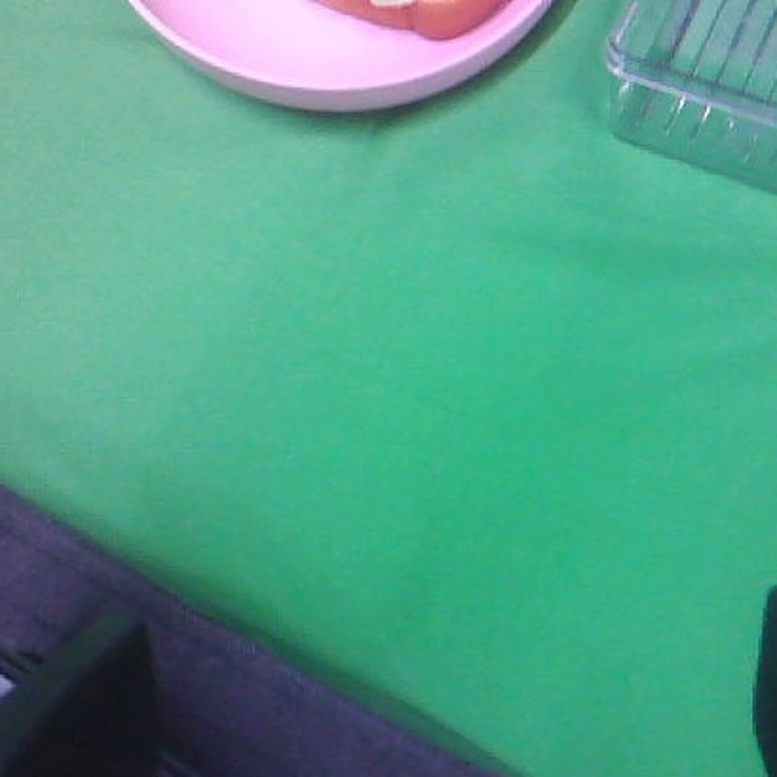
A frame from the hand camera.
In the plane perpendicular to the gripper's axis, the tool must move to align with the plate at pixel 284,52 by 5.9 cm to the left and 7.4 cm up.
Ignoring sideways offset, the plate at pixel 284,52 is ahead of the fingertips along the gripper's pointing direction by 33.4 cm.
